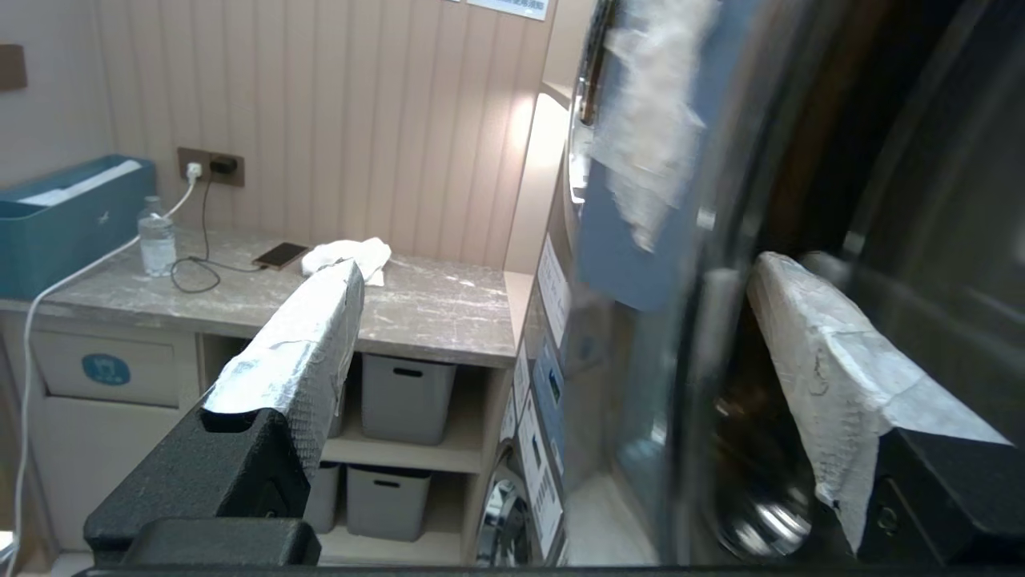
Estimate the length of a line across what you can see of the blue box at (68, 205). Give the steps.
True size: about 23.9 cm
Opposite edges: (58, 171), (87, 264)
Size in the image = sqrt((87 - 58)^2 + (264 - 171)^2) = 97 px
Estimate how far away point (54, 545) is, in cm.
140.8
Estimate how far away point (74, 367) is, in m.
1.196
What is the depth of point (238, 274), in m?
1.340
